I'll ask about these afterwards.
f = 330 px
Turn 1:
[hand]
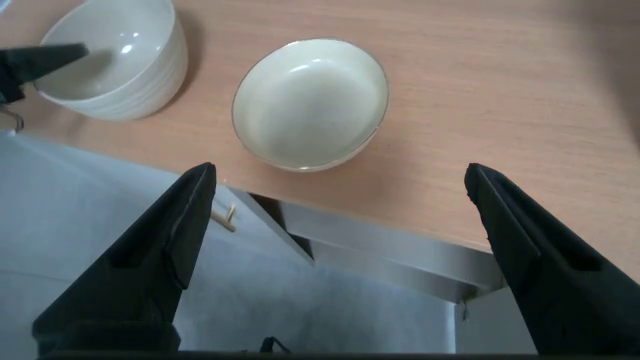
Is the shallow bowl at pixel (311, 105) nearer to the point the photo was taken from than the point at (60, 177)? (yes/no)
yes
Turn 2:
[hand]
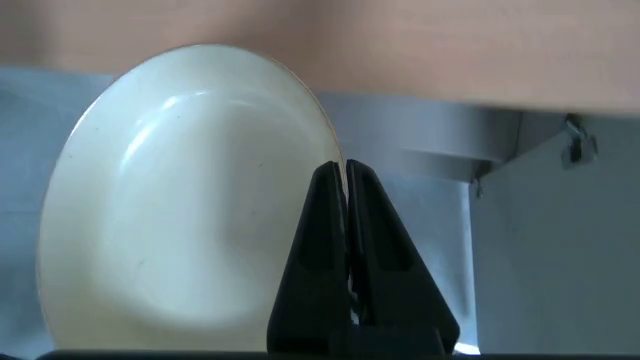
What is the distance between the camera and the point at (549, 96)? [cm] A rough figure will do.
20 centimeters
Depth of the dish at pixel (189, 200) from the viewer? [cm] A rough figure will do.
17 centimeters
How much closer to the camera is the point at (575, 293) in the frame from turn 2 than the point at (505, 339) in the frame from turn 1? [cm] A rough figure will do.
14 centimeters
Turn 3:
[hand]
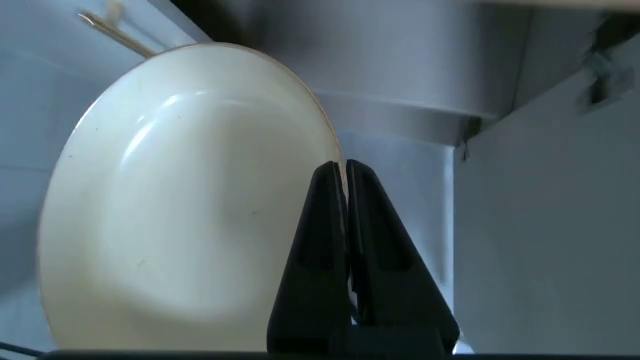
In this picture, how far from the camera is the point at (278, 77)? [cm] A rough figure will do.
15 centimeters
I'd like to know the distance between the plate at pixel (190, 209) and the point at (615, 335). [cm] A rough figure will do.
30 centimeters
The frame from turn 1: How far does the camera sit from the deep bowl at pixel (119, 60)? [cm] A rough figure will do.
37 centimeters
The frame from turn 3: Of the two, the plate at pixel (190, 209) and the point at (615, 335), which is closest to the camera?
the plate at pixel (190, 209)
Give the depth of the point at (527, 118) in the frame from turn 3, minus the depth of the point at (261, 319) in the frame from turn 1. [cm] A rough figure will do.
-62 centimeters
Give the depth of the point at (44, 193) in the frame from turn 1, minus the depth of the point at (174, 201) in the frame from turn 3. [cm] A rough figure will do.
44 centimeters
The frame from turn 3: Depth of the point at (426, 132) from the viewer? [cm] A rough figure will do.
77 centimeters
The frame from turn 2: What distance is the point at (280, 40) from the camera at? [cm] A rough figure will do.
25 centimeters
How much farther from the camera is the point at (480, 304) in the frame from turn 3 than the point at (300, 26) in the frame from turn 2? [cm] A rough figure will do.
30 centimeters
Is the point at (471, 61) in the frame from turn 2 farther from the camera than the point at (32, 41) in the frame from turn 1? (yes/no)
no
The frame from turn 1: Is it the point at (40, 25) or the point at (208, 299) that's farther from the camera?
the point at (208, 299)
